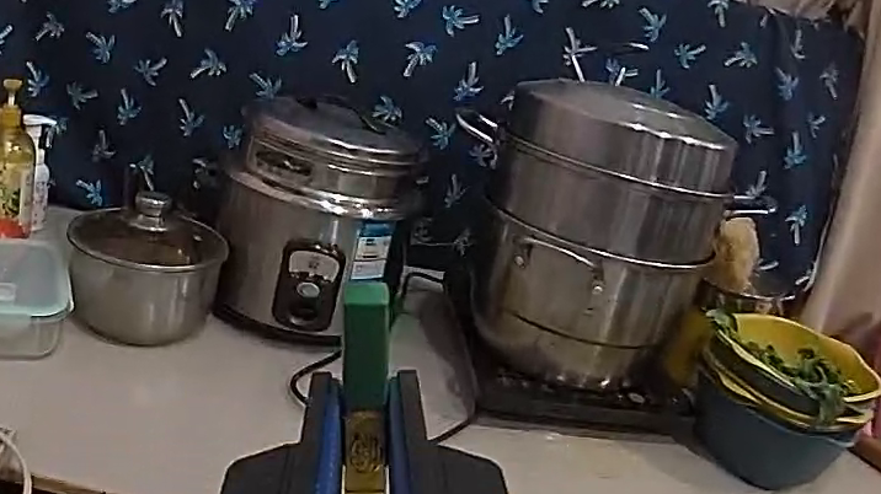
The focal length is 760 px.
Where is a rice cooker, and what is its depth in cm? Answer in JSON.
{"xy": [316, 204], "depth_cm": 84.3}
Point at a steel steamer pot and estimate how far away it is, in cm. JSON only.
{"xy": [610, 188], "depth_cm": 75.7}
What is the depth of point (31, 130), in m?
1.01
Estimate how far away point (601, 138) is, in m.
0.76
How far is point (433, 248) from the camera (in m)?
1.19
